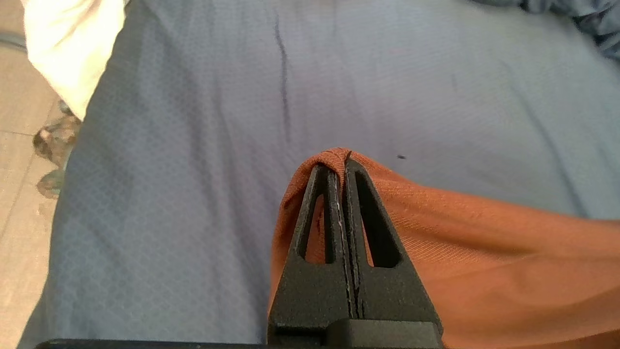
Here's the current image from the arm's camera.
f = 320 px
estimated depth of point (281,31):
0.383 m
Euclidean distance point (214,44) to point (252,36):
0.047 m
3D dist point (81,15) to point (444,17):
0.537 m
